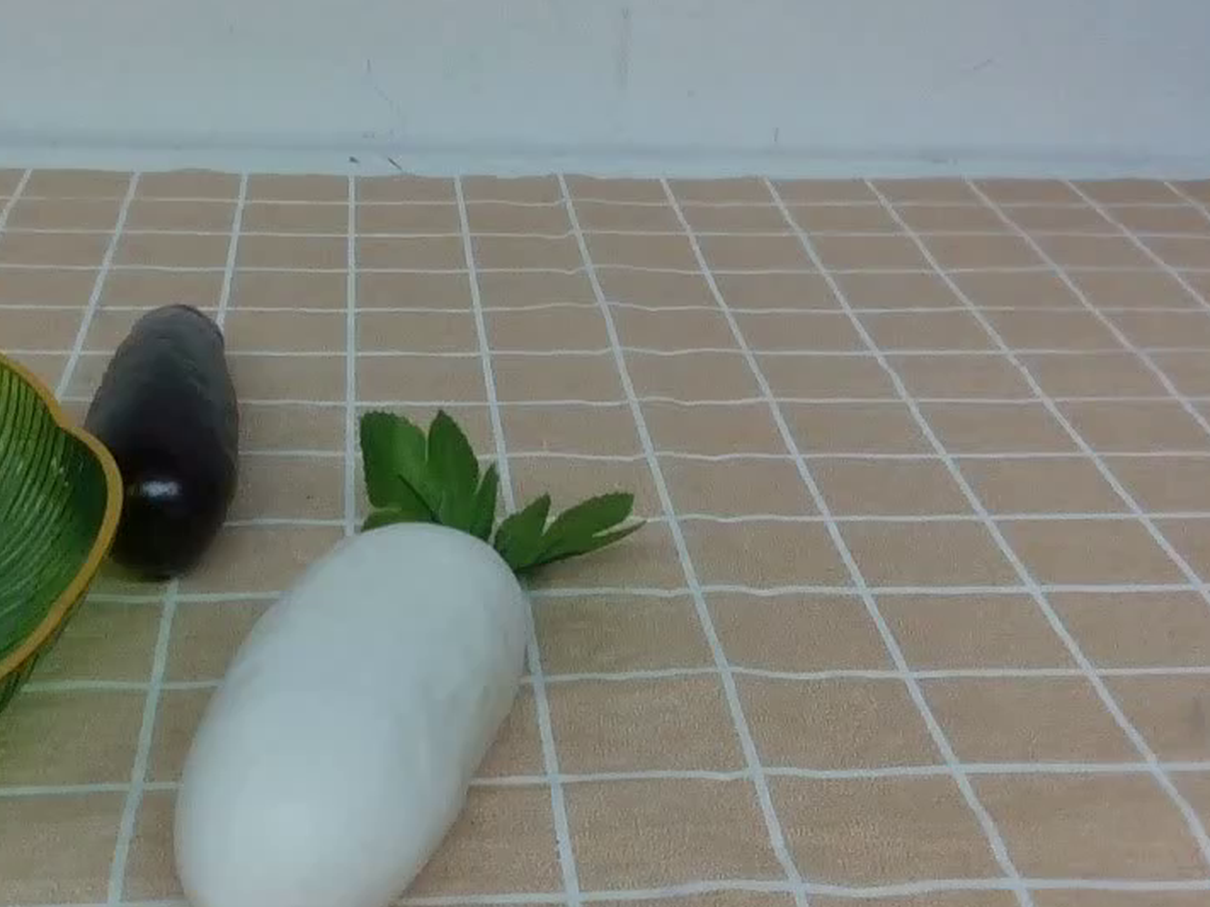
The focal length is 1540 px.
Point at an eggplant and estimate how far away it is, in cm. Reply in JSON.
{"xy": [165, 397], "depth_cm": 41.6}
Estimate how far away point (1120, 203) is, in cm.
65.9
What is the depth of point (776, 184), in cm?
66.2
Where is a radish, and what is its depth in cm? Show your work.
Position in the image: (370, 683)
Opposite edges: (253, 628), (485, 753)
Apparent size = √((485 − 253)² + (753 − 628)²) = 264 px
Real size ≈ 5.5 cm
Distance = focal length × real size ÷ apparent size = 1540 × 5.5 ÷ 264 = 32.1 cm
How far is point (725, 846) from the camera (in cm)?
32.9
